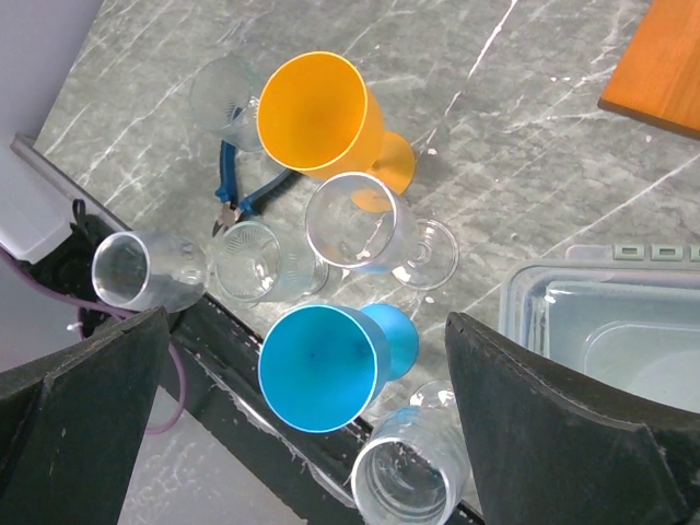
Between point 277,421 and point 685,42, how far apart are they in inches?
19.39

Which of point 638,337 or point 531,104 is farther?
point 531,104

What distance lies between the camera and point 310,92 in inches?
14.26

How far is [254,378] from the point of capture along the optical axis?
510mm

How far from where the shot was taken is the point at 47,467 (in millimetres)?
82

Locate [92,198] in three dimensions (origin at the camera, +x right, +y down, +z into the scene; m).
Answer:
(-0.343, -0.085, 0.609)

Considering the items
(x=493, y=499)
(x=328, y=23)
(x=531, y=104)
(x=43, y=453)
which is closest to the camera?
(x=43, y=453)

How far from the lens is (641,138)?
40.7 cm

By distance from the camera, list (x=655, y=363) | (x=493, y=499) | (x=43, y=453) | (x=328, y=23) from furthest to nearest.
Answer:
(x=328, y=23) > (x=655, y=363) > (x=493, y=499) > (x=43, y=453)

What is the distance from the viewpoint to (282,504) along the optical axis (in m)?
0.486

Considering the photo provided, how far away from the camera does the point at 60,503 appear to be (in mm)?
87

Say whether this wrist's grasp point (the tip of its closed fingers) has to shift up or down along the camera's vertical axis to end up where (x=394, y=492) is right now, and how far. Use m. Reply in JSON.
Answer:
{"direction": "down", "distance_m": 0.127}

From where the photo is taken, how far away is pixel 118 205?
0.593m

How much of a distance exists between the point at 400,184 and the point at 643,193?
0.671 ft

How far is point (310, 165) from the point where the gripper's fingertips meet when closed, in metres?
0.228

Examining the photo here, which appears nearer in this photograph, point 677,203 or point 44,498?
point 44,498

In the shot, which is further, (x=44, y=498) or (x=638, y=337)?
(x=638, y=337)

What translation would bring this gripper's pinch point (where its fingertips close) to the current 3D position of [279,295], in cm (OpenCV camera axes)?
(-4.8, 1.1, 26.5)

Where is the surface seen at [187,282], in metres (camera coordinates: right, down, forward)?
(-0.139, 0.017, 0.396)

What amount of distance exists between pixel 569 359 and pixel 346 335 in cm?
19.0

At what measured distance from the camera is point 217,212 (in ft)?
1.773

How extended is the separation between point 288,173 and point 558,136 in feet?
0.852

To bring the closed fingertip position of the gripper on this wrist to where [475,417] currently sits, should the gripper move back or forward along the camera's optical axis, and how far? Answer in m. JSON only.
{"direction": "back", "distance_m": 0.028}

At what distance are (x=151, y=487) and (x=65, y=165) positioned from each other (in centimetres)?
43.9

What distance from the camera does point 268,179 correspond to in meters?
0.521

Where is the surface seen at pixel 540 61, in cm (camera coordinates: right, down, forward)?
(17.2, -18.2, 43.7)

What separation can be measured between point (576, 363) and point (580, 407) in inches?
14.59
